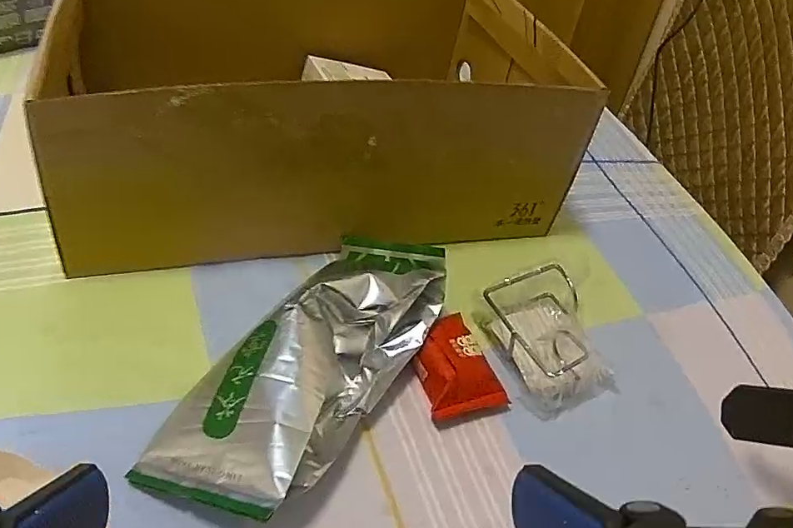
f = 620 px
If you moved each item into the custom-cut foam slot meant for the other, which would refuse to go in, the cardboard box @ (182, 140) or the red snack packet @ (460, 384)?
The cardboard box
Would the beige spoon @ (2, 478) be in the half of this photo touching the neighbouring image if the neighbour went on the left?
Yes
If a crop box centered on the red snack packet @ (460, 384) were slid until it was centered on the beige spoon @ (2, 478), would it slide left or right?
Left
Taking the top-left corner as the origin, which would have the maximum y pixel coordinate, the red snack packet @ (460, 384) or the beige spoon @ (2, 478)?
The beige spoon
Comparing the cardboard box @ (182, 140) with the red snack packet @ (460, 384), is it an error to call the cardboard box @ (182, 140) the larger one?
No
